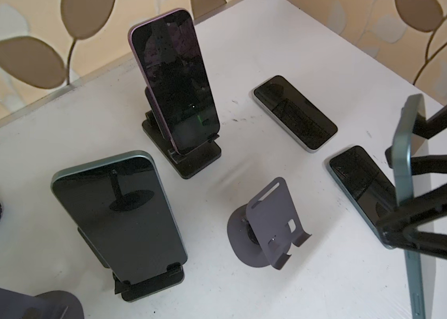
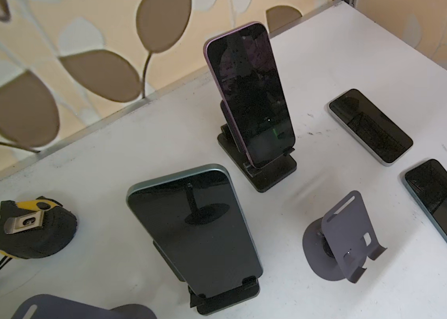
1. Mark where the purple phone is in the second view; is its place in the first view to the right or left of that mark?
left
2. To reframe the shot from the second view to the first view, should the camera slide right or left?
right
